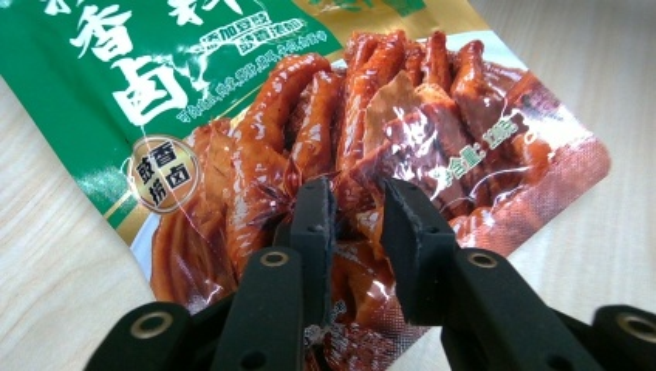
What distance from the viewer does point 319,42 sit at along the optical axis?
124mm

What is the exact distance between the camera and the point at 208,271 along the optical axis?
10.7 centimetres

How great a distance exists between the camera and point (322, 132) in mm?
118

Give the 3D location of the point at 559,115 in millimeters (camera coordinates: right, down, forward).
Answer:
(89, -27, 128)

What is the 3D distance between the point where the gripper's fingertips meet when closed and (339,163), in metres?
0.017

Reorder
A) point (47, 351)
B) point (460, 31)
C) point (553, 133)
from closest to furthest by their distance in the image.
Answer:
point (47, 351) < point (553, 133) < point (460, 31)

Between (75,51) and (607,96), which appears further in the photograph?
(607,96)

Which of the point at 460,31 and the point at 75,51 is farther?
the point at 460,31

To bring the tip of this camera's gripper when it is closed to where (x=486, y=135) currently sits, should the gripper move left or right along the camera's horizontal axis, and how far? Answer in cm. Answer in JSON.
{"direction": "right", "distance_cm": 4.8}

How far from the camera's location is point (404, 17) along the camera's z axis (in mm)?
147

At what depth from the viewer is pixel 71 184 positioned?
12.4cm

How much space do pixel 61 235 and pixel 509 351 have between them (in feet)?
0.456

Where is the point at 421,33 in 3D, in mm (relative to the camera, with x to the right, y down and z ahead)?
(40, -66, 144)

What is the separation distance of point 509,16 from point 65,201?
0.214 m

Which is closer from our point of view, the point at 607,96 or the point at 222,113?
the point at 222,113

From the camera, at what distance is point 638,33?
16.8 centimetres

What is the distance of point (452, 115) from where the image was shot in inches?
4.76

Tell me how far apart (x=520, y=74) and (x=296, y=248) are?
4.75 inches

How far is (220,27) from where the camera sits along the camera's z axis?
0.393 feet

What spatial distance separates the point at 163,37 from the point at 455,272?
0.392 feet

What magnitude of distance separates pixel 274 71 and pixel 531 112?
0.320 feet

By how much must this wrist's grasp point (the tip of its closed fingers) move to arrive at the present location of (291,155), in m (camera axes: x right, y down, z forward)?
(-0.022, -0.018, 0.004)

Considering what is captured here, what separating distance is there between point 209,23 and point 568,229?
15.4 centimetres

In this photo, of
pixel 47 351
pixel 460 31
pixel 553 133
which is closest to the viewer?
pixel 47 351

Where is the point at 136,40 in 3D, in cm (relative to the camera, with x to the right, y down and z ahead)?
(-6.7, -5.1, 11.6)

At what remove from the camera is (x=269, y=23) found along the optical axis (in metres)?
0.124

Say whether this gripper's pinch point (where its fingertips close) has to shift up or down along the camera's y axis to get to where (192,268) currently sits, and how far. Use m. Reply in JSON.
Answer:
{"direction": "down", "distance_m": 0.019}
